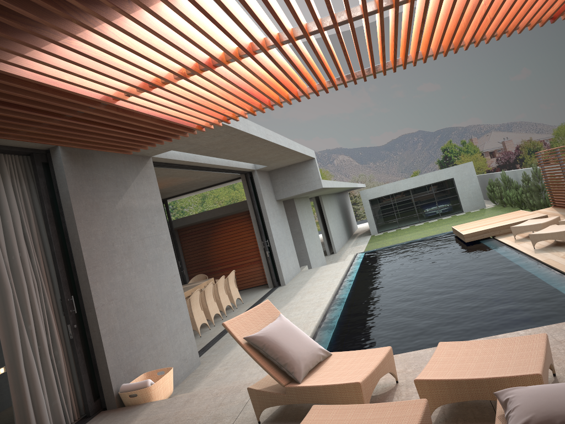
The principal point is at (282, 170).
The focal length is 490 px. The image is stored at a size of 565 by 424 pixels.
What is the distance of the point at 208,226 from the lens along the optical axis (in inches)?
731

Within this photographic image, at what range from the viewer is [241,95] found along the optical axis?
16.0 feet

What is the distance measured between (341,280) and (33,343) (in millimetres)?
7988

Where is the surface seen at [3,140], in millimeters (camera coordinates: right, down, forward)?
(-2762, -302, 4818)

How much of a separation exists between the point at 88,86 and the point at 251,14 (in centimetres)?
134

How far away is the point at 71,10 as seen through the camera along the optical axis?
96.5 inches

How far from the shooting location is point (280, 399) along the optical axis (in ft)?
12.4

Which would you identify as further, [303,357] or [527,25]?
[527,25]

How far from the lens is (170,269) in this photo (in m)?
7.26

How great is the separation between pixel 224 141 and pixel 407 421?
19.1ft

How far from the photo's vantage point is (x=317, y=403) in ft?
13.1

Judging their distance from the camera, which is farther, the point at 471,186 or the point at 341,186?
the point at 471,186

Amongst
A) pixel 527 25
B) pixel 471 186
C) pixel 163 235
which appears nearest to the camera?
pixel 527 25

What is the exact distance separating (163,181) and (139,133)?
5.86m

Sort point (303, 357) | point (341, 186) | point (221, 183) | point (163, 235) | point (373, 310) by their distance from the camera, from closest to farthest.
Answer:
1. point (303, 357)
2. point (163, 235)
3. point (373, 310)
4. point (221, 183)
5. point (341, 186)

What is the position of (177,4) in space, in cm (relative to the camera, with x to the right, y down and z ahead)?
(-57, -91, 266)

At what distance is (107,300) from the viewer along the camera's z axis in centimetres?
562

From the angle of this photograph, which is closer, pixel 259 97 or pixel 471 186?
pixel 259 97

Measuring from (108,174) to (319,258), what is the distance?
45.2 feet

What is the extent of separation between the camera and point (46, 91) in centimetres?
335

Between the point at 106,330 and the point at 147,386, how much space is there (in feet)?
2.54

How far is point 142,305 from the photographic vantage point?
6290 millimetres

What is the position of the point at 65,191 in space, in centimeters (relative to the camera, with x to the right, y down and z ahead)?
(-244, 23, 549)
